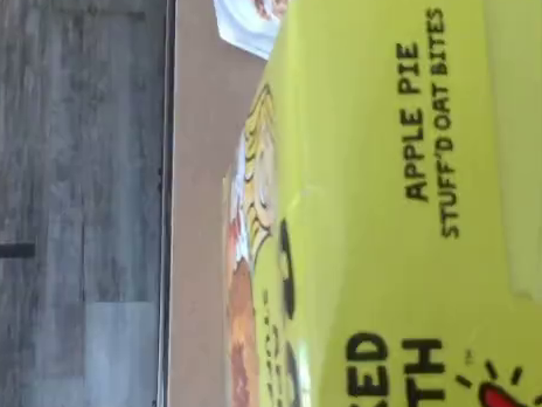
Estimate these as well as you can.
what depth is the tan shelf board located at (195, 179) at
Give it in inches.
10.7 in
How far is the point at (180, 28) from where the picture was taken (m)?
0.285 m
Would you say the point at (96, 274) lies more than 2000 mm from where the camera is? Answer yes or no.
no
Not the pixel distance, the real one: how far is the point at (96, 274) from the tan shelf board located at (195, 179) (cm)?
72.8 cm
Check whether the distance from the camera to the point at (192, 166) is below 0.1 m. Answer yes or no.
no
